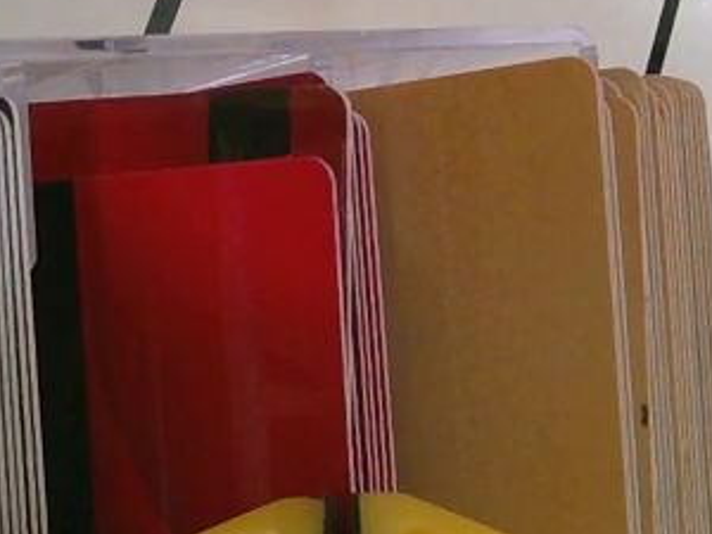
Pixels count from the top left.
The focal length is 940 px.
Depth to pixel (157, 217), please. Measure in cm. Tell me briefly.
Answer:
From the viewpoint of this photo, pixel (157, 217) is 9.6 cm away.
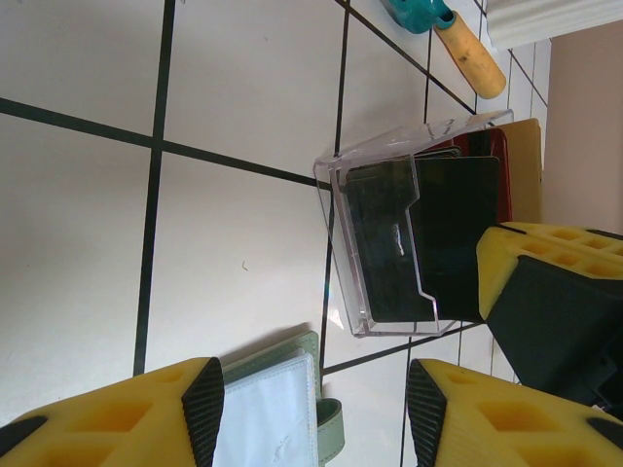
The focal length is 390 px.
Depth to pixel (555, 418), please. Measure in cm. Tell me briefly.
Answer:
From the viewpoint of this photo, pixel (555, 418) is 6.3 cm away.
